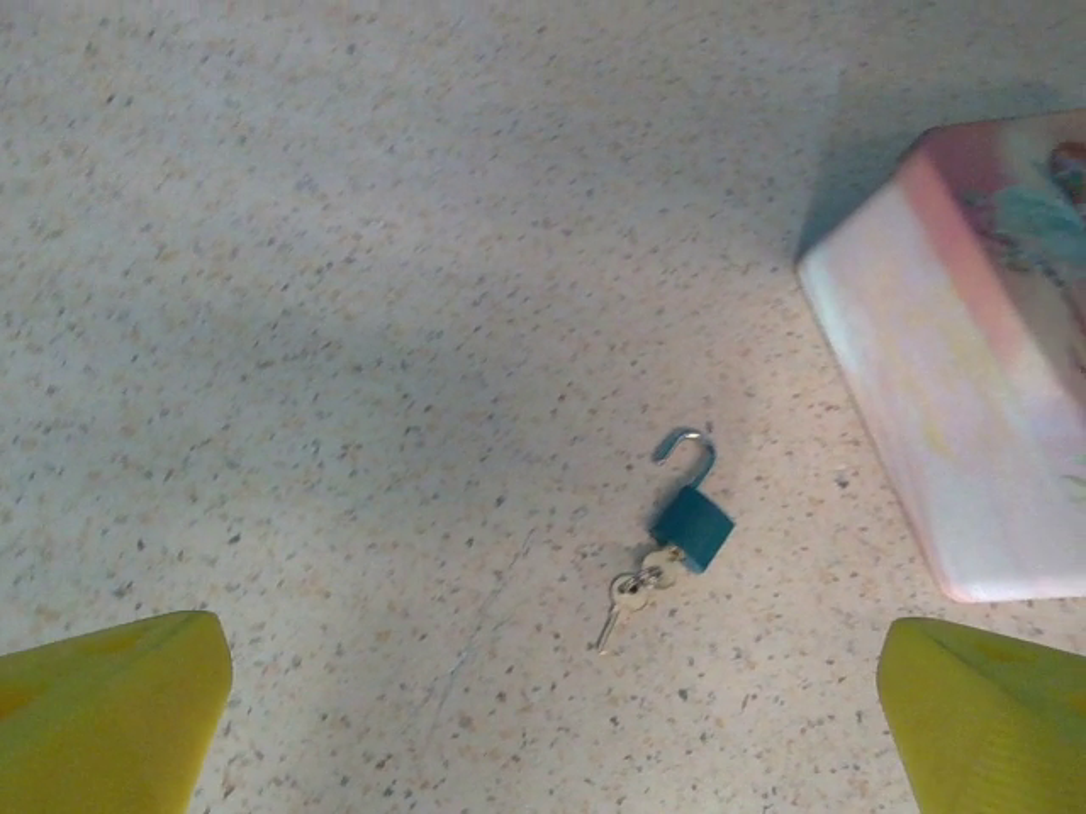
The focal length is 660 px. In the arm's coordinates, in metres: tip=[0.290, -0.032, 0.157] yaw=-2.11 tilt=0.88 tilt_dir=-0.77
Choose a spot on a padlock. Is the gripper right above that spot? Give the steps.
Padlock: at (691, 526)
Spot straight below the gripper: (441, 656)
Offset right in the image ≈ 0.091 m
Offset up in the image ≈ 0.048 m
Image right, in the arm's axes = (cos(yaw), sin(yaw)) = (cos(-2.11), sin(-2.11)) = (-0.513, -0.858)
Image up, in the arm's axes = (-sin(yaw), cos(yaw)) = (0.858, -0.513)
Move = offset right · image right + offset up · image up = 0.091 · (-0.513, -0.858) + 0.048 · (0.858, -0.513) = (-0.005, -0.103) m
Goal = tip + move = (0.290, -0.032) + (-0.005, -0.103) = (0.285, -0.135) m
Distance to move = √((-0.005)² + (-0.103)²) = 0.103 m
Lined up (within 0.02 m)? 0.103 ≥ 0.02, so no
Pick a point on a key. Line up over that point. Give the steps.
Key: at (659, 565)
Spot straight below the gripper: (441, 656)
Offset right in the image ≈ 0.081 m
Offset up in the image ≈ 0.034 m
Image right, in the arm's axes = (cos(yaw), sin(yaw)) = (cos(-2.11), sin(-2.11)) = (-0.513, -0.858)
Image up, in the arm's axes = (-sin(yaw), cos(yaw)) = (0.858, -0.513)
Move = offset right · image right + offset up · image up = 0.081 · (-0.513, -0.858) + 0.034 · (0.858, -0.513) = (-0.012, -0.087) m
Goal = tip + move = (0.290, -0.032) + (-0.012, -0.087) = (0.278, -0.119) m
Distance to move = √((-0.012)² + (-0.087)²) = 0.088 m
Lined up before the move (within 0.02 m)? 0.088 ≥ 0.02, so no
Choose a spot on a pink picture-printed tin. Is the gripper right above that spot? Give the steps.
Pink picture-printed tin: at (968, 373)
Spot straight below the gripper: (441, 656)
Offset right in the image ≈ 0.181 m
Offset up in the image ≈ 0.099 m
Image right, in the arm's axes = (cos(yaw), sin(yaw)) = (cos(-2.11), sin(-2.11)) = (-0.513, -0.858)
Image up, in the arm's axes = (-sin(yaw), cos(yaw)) = (0.858, -0.513)
Move = offset right · image right + offset up · image up = 0.181 · (-0.513, -0.858) + 0.099 · (0.858, -0.513) = (-0.008, -0.206) m
Goal = tip + move = (0.290, -0.032) + (-0.008, -0.206) = (0.282, -0.238) m
Distance to move = √((-0.008)² + (-0.206)²) = 0.206 m
Lined up (within 0.02 m)? 0.206 ≥ 0.02, so no
